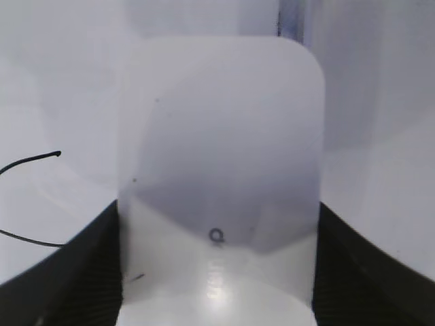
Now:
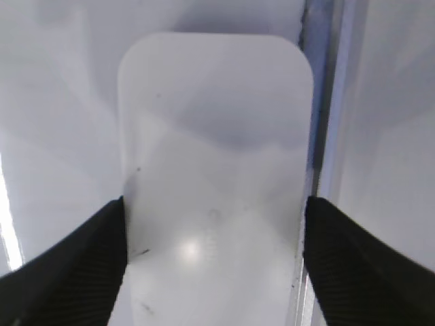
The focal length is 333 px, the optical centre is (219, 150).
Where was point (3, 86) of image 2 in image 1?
[72, 85]
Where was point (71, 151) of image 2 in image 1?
[117, 133]
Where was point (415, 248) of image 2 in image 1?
[372, 208]
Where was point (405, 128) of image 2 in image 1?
[354, 114]
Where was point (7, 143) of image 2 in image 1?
[71, 127]
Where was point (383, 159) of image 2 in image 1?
[340, 137]
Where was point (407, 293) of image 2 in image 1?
on the gripper
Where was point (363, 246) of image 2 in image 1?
on the gripper
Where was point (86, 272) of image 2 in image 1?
on the gripper
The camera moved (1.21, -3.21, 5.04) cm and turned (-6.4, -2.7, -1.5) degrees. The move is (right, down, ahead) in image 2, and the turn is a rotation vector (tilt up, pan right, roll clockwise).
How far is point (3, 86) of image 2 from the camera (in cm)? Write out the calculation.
Same point in image 1: (72, 85)
Lens distortion: small
With the camera's turn undone = (72, 85) rotated by (6.4, 2.7, 1.5) degrees = (89, 43)
Parallax in x = 89 - 3 = 86 px
Pixels from centre = 89 - 219 = -130 px
Depth = (focal length · move right - pixels from centre · move ahead) / parallax = (333 · 1.21 - (-130) · 5.04) / 86 = (402.93 - (-655.2)) / 86 = 1058.13 / 86 = 12.3 cm
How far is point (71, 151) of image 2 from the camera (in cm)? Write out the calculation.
Same point in image 1: (117, 133)
Lens distortion: small
With the camera's turn undone = (117, 133) rotated by (6.4, 2.7, 1.5) degrees = (134, 93)
Parallax in x = 134 - 71 = 63 px
Pixels from centre = 134 - 219 = -85 px
Depth = (focal length · move right - pixels from centre · move ahead) / parallax = (333 · 1.21 - (-85) · 5.04) / 63 = (402.93 - (-428.4)) / 63 = 831.33 / 63 = 13.2 cm
